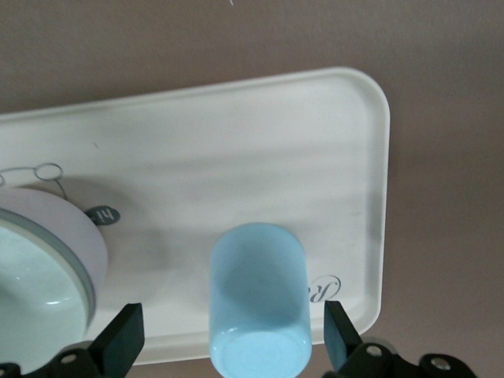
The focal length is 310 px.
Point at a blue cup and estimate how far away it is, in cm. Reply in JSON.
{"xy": [260, 298], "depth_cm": 16.4}
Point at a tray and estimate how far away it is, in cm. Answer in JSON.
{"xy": [236, 150], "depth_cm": 20.1}
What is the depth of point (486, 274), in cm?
25.2
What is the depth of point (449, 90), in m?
0.191
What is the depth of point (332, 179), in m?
0.211
